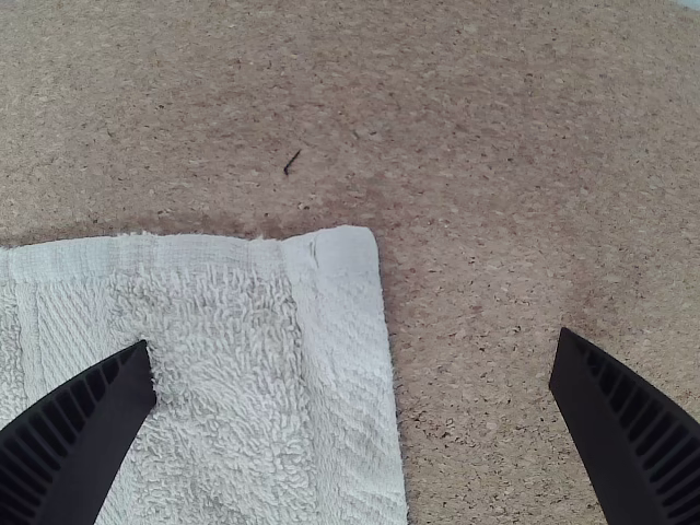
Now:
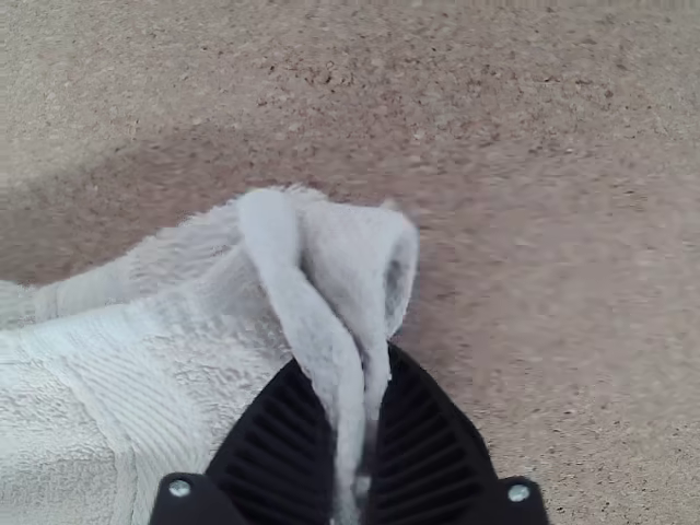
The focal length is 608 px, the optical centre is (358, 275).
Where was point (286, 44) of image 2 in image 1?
[413, 393]
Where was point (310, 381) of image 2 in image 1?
out of view
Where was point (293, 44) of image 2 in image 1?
[420, 394]
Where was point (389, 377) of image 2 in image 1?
out of view
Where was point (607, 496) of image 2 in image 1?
out of view
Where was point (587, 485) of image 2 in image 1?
out of view
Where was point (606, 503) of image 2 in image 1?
out of view
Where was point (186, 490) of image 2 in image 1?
out of view
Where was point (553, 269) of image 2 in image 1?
out of view
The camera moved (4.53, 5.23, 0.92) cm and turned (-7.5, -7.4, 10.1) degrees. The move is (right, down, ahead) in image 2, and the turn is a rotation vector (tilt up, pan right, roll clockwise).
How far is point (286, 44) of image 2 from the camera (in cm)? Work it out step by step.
In image 1: (413, 393)
Lens distortion: too large to triangulate
Depth: about 11.5 cm
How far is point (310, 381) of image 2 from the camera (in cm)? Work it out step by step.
In image 1: out of view, so can't triangulate
Depth: about 11.8 cm
